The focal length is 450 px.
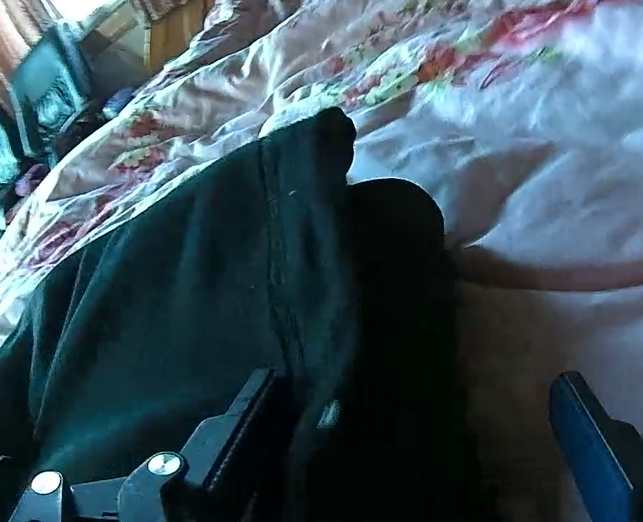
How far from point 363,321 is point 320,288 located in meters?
0.018

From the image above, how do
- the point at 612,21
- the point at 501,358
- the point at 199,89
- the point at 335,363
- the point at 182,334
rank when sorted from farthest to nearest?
the point at 199,89
the point at 612,21
the point at 182,334
the point at 501,358
the point at 335,363

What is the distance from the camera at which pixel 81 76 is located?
5.471 ft

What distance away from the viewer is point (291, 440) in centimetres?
10.5

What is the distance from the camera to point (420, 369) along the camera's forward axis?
113 mm

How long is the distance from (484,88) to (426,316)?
168 mm

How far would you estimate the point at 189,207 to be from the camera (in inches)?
7.40

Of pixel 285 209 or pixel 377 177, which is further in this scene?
pixel 377 177

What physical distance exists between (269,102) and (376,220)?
36.4 centimetres

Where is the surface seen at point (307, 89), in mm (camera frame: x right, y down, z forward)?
(-20, -171, 423)

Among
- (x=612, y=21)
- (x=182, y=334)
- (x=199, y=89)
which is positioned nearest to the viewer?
(x=182, y=334)

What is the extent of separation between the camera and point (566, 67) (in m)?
0.195

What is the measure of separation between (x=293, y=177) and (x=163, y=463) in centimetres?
10.9

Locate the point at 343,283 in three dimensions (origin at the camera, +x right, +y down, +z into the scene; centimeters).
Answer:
(0.6, 0.6, 12.3)

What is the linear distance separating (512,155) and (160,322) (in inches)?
6.68

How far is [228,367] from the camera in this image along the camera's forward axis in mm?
137

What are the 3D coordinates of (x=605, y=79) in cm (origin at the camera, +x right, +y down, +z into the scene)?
(13.7, -9.2, 17.3)

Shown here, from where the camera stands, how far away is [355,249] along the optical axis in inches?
5.14

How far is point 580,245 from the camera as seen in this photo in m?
0.140

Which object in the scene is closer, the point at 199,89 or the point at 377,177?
the point at 377,177

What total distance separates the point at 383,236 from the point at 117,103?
194.2cm

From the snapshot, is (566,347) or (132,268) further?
(132,268)

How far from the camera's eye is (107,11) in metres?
1.592
